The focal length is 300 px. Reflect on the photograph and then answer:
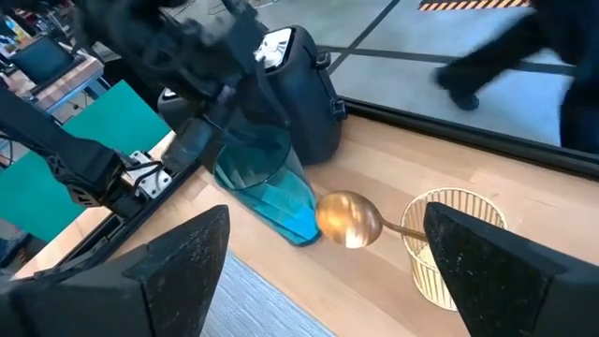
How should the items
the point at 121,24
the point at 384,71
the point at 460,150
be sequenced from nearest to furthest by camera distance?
the point at 121,24 → the point at 460,150 → the point at 384,71

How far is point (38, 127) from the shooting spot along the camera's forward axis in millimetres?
424

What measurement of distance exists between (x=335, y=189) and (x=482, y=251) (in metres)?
0.379

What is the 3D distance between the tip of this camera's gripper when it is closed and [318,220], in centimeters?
13.7

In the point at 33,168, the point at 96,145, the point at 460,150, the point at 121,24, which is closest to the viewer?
the point at 121,24

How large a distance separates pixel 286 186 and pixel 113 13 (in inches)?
8.50

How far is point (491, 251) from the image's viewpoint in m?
0.075

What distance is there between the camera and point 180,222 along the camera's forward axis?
1.783 feet

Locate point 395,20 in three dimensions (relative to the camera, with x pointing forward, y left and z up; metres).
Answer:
(2.371, -0.756, 1.164)

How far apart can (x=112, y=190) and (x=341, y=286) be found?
0.419m

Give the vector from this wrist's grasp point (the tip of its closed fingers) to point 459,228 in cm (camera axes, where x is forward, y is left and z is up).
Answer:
(-2.2, -3.6, 0.1)

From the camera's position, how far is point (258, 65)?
12.17 inches

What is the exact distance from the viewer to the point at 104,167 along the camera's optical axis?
1.617ft

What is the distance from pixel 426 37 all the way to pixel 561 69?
32.72 inches

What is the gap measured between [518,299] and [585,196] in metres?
0.359

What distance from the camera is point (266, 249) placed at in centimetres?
43.6

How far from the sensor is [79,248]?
0.575 metres

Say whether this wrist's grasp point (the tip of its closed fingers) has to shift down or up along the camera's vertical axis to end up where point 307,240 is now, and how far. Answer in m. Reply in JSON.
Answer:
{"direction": "down", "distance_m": 0.078}

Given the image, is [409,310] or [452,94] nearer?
[409,310]

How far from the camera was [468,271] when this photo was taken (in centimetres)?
8.4

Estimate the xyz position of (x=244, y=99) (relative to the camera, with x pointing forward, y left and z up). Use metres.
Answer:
(0.300, 0.054, 0.068)

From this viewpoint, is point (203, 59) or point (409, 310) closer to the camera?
point (203, 59)

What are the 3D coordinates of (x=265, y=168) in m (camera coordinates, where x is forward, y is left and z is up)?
(0.340, 0.038, 0.000)

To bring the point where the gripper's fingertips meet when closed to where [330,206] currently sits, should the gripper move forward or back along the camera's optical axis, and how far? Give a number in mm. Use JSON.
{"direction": "forward", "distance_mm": 133}

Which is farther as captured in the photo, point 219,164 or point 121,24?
point 219,164

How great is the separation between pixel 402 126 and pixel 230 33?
325 mm

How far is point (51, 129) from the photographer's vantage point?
437 millimetres
